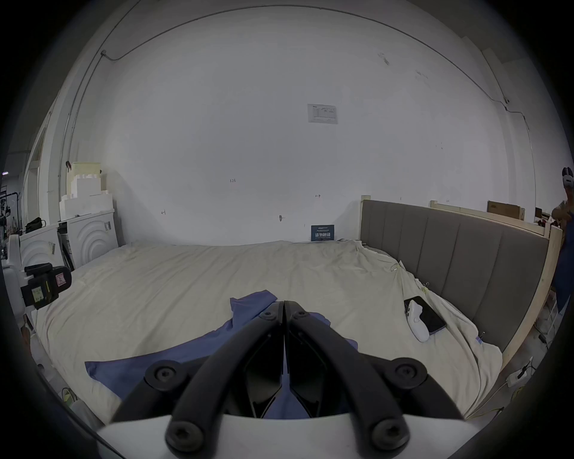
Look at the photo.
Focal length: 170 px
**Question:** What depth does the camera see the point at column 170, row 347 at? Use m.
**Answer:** 0.292 m

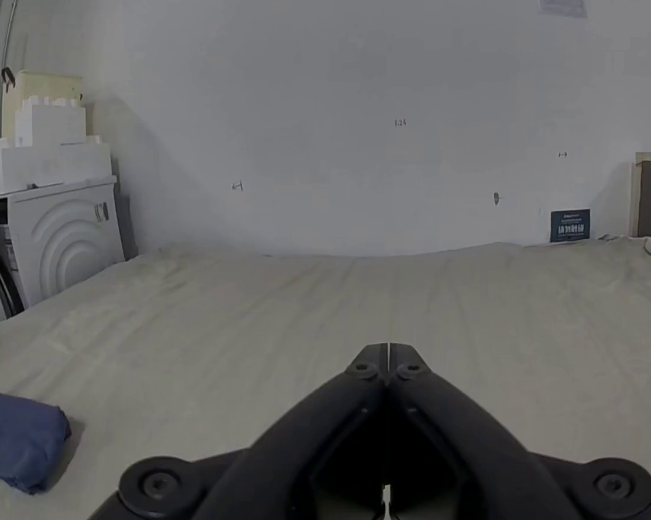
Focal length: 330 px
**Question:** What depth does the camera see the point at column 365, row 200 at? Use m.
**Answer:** 1.173 m

